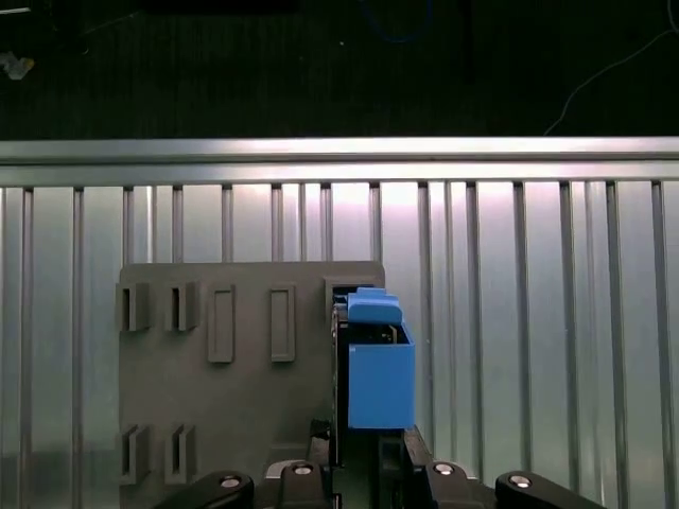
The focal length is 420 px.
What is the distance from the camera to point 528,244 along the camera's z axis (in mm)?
346

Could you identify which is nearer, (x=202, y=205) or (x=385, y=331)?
(x=385, y=331)

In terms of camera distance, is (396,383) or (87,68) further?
(87,68)

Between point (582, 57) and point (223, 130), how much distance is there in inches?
40.92

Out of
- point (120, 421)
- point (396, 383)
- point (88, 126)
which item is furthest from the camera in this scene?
point (88, 126)

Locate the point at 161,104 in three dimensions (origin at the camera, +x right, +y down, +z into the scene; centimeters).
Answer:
(-48.6, -42.4, 113.7)

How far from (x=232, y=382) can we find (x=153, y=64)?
112.0 centimetres

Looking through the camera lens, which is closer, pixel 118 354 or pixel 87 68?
pixel 118 354

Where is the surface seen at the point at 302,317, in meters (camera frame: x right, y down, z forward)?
(-0.029, 0.044, 0.324)

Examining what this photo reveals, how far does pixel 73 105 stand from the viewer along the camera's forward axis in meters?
1.130

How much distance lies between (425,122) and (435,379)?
961 millimetres

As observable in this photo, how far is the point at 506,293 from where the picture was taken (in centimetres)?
34.4

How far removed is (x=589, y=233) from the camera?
0.349 metres

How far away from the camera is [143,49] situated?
1.141m

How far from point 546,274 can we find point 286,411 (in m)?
0.238

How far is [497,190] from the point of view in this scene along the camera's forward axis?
346mm

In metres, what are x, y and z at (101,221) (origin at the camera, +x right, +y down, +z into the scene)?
(-0.190, -0.031, 0.332)

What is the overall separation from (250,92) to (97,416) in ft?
3.297

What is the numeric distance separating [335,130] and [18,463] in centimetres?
99.9

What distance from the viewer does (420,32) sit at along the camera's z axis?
3.836 feet

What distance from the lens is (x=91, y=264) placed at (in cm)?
33.1

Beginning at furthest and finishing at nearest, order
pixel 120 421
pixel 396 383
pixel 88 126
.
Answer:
pixel 88 126
pixel 120 421
pixel 396 383

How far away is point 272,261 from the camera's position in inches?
12.91
